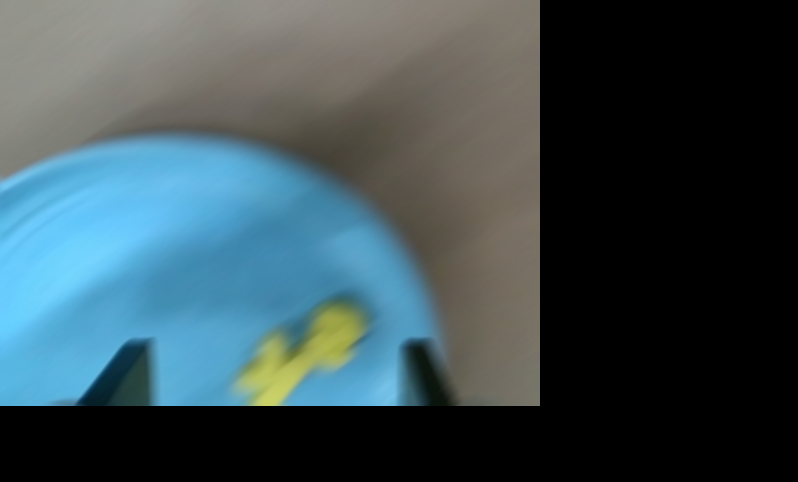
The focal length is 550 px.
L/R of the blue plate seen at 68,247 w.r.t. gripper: Left.
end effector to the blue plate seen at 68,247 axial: 3.2 cm.
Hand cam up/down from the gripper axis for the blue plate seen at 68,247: Up.
